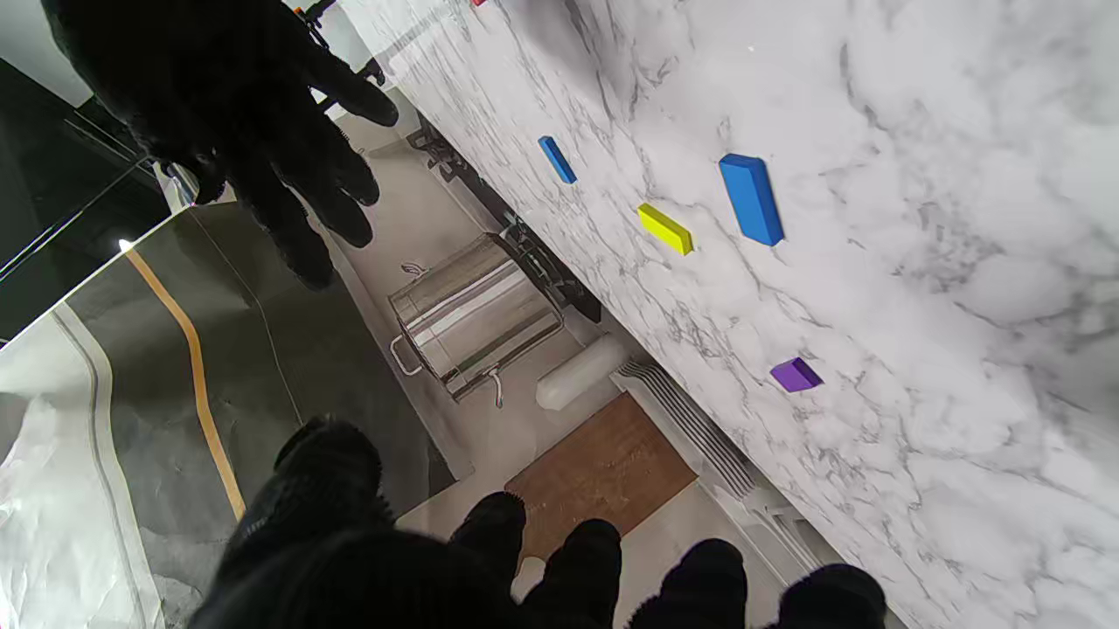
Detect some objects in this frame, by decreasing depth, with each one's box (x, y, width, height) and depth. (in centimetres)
- stainless steel pot: [389, 234, 173, 173], 86.4 cm
- white cylindrical roll: [536, 334, 93, 77], 77.1 cm
- brown wooden board: [505, 394, 191, 165], 70.8 cm
- blue block: [539, 136, 38, 47], 41.4 cm
- yellow block: [638, 204, 55, 51], 31.8 cm
- purple block: [771, 357, 52, 35], 30.3 cm
- blue block: [719, 154, 65, 92], 20.2 cm

